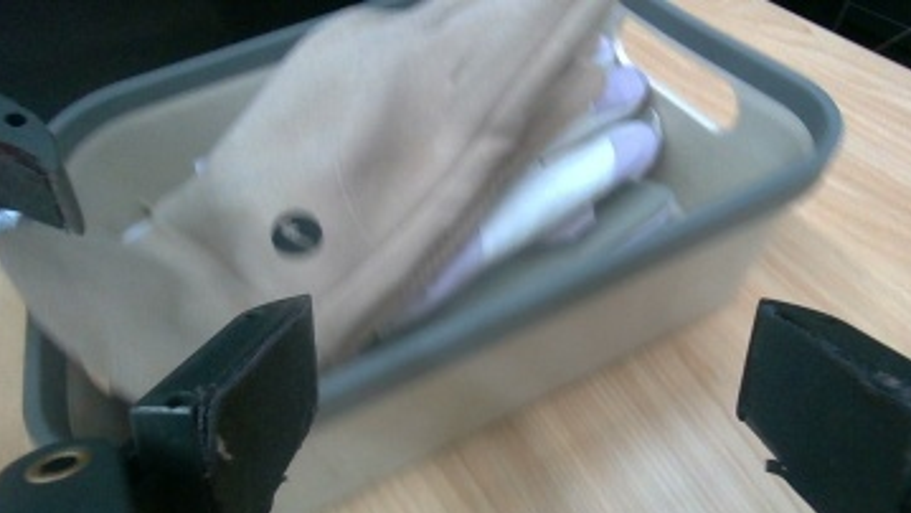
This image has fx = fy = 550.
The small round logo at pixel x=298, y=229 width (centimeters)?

1.7 centimeters

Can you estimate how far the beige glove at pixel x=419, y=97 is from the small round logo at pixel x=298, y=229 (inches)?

2.5 inches

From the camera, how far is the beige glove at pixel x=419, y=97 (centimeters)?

19.5 centimeters

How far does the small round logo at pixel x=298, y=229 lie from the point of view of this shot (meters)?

0.186 meters

